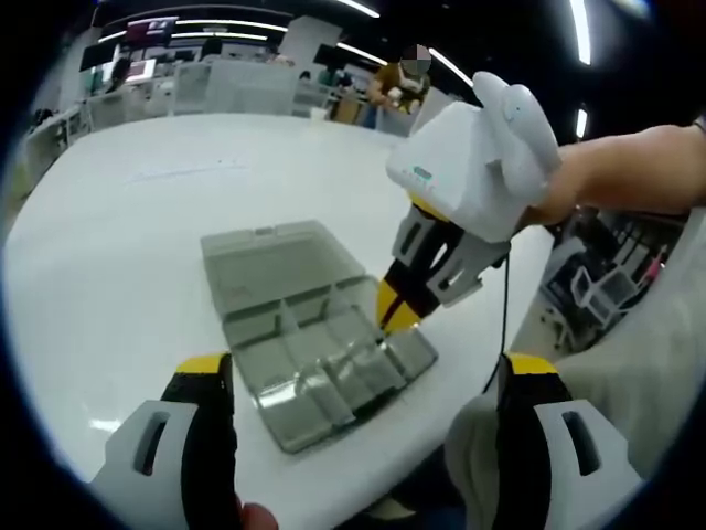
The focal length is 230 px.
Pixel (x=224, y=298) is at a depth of 18.9 centimeters.
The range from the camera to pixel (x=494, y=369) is 26.9 centimeters.
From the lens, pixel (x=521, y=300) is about 43.1 centimeters away.
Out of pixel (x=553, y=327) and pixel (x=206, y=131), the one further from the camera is pixel (x=553, y=327).
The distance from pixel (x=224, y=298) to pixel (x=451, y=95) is 549.4 centimeters.
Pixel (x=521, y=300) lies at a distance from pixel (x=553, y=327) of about 230.9 centimeters.
